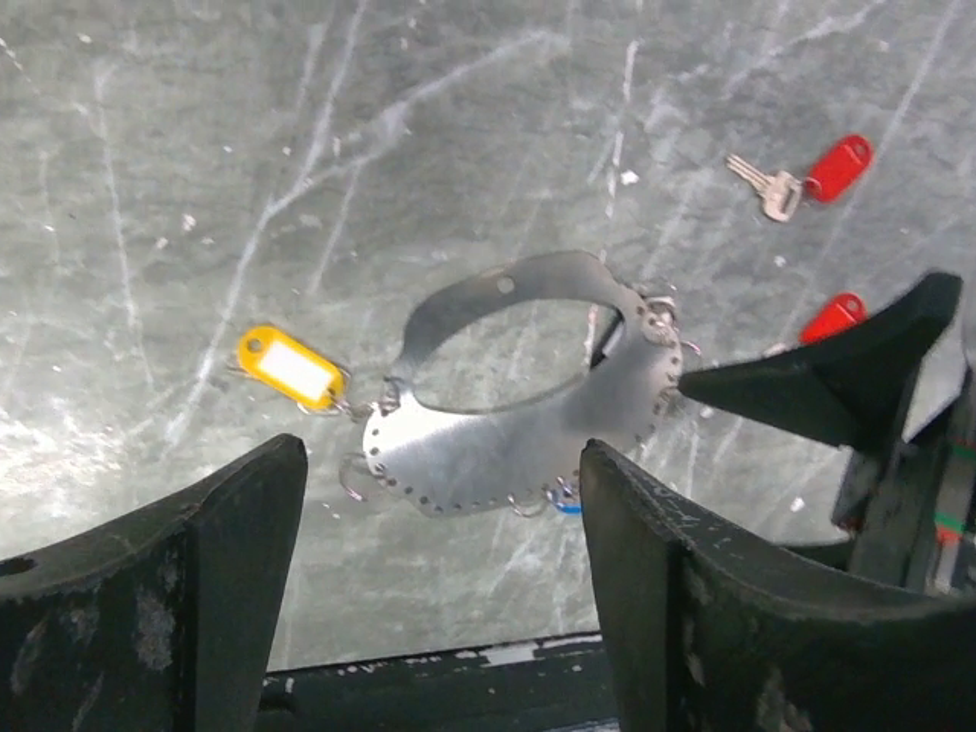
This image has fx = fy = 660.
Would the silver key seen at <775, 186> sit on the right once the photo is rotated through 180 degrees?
No.

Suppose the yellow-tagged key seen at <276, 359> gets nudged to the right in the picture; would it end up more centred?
Yes.

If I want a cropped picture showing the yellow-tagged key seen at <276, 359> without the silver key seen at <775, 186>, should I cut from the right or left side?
Right.

